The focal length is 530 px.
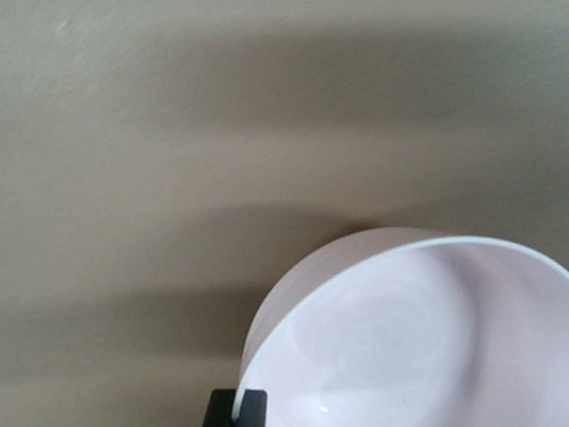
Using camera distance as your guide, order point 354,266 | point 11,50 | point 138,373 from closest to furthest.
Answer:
point 354,266 → point 11,50 → point 138,373

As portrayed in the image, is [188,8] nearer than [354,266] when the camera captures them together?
No

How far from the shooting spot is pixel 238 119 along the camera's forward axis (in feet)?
0.61

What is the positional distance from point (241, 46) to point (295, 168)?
0.149 ft

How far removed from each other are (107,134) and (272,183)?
0.198ft

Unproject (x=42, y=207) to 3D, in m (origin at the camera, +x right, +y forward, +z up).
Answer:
(-0.088, 0.188, 0.002)

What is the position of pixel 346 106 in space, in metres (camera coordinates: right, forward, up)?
(0.022, 0.186, 0.037)

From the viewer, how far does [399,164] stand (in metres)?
0.19

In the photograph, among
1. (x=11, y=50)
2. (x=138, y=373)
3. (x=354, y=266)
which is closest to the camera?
(x=354, y=266)

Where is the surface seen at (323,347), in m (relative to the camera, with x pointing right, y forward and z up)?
(0.014, 0.191, -0.050)

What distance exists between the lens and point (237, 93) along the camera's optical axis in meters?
0.18

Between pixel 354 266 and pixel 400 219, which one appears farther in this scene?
pixel 400 219

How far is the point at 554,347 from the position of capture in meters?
0.17

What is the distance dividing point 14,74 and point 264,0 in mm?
88

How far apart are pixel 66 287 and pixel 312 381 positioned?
10.0cm

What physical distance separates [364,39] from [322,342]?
107mm

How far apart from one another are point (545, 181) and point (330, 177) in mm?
81

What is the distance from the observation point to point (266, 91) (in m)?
0.18

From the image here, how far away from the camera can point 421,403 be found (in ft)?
0.64

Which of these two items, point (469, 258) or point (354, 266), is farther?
point (469, 258)

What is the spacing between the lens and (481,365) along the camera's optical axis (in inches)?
7.43

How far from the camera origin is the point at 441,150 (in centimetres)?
19.2

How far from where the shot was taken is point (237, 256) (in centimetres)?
19.7
